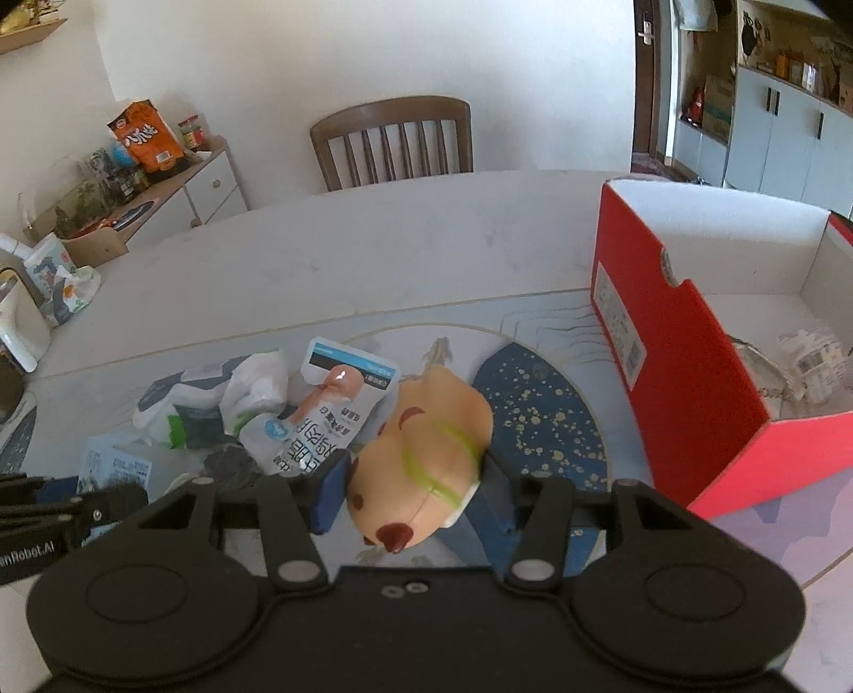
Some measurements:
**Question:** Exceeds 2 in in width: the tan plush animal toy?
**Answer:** No

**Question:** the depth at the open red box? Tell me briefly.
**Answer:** I'd estimate 6.4 in.

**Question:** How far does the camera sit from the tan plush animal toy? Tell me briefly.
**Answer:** Roughly 4.9 in from the viewpoint.

